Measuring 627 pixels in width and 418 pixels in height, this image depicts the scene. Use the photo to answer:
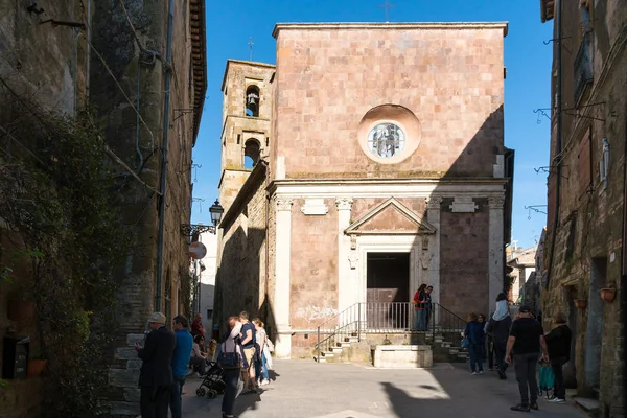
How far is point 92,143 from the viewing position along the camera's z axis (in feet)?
25.7

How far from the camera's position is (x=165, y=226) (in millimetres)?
12469

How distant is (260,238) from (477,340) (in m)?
11.5

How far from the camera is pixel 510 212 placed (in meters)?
31.9

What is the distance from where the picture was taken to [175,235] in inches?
603

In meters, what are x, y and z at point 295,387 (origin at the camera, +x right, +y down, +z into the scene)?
(-0.34, 3.32, 13.67)

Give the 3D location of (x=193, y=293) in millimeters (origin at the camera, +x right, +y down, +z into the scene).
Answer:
(-4086, 2873, 25078)

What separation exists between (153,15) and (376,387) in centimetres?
763

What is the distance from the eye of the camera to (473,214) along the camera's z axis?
2186 cm

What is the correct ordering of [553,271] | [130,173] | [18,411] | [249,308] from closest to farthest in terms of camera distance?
[18,411] → [130,173] → [553,271] → [249,308]

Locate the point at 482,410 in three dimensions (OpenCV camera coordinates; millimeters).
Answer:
(2487, 2964, 10820)

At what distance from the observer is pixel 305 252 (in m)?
21.8

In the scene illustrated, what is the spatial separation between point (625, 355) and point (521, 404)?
6.49ft

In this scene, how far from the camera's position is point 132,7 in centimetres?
1193

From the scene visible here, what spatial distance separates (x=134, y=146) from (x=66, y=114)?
3938 mm

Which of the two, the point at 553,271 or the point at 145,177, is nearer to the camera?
the point at 145,177

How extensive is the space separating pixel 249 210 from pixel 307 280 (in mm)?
9312

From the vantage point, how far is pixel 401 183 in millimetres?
22062

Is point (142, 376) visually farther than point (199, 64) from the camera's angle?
No

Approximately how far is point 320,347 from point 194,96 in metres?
9.26

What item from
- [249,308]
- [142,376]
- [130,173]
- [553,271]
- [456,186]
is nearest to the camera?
[142,376]

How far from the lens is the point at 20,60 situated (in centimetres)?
704

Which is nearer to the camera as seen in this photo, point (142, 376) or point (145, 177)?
point (142, 376)
